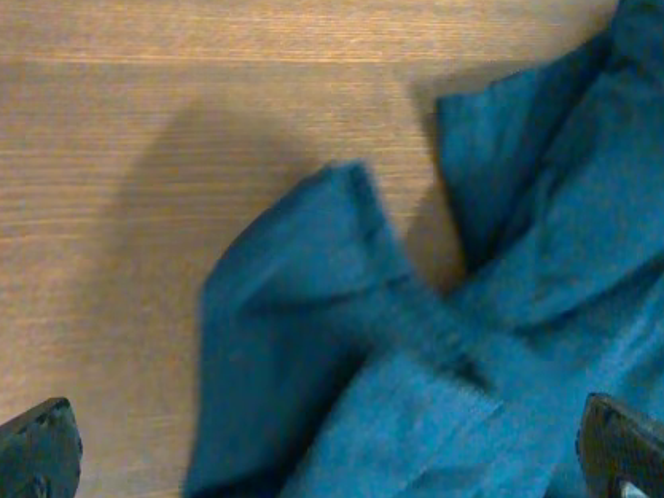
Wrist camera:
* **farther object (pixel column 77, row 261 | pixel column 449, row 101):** pixel column 449, row 101
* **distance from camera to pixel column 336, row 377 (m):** 0.289
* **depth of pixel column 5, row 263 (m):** 0.281
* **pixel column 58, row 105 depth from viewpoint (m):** 0.300
